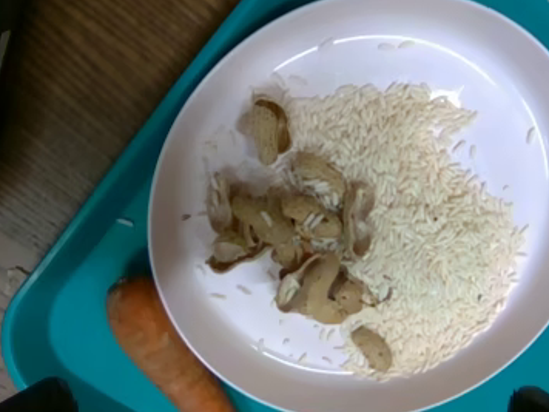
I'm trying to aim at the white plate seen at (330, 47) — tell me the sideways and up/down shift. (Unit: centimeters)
1.4 right, 5.0 up
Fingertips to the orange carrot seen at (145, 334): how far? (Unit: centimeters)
12.1
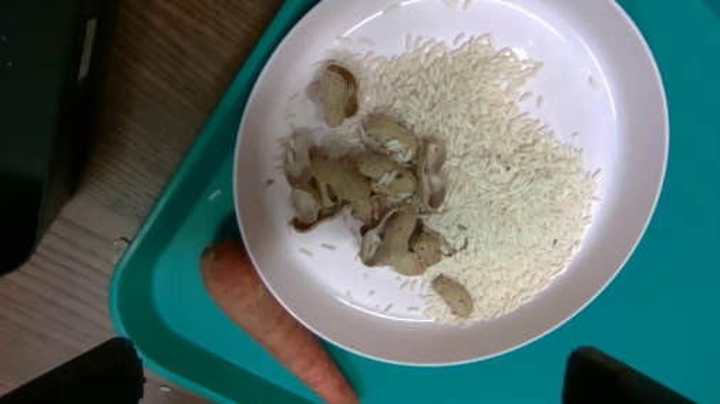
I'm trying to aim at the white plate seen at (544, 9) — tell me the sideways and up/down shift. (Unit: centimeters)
7.6 right, 6.0 up
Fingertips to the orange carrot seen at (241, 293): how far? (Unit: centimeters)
11.5
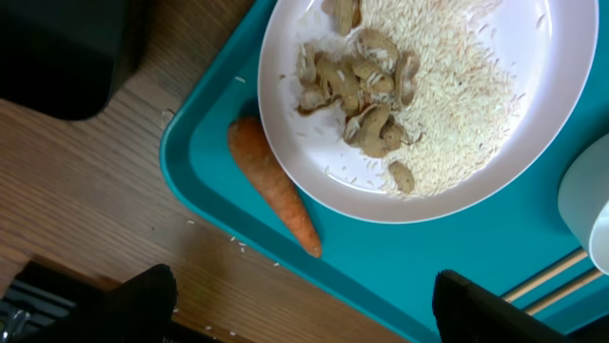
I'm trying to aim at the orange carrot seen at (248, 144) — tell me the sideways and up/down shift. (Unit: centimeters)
3.3 left, 0.7 up
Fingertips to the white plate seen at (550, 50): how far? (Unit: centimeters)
19.7
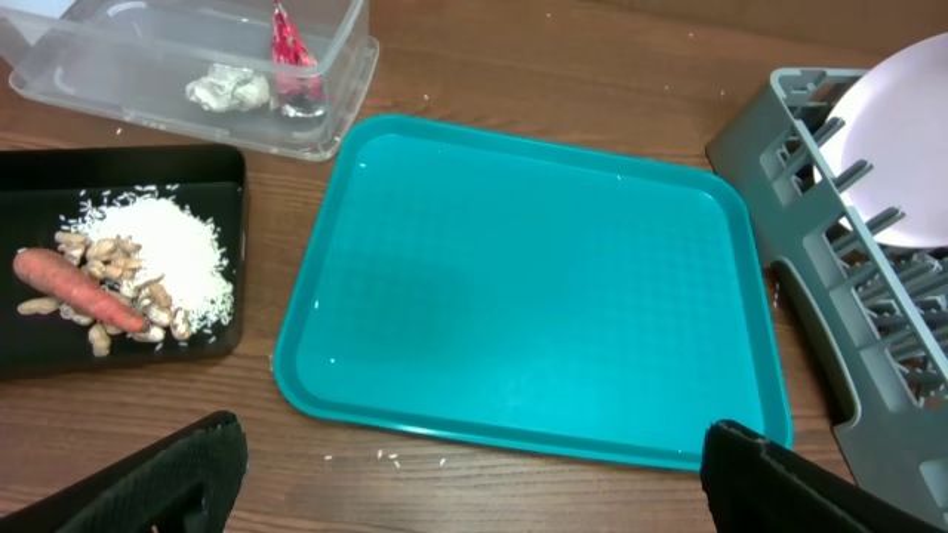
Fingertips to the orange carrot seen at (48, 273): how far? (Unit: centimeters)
39.2
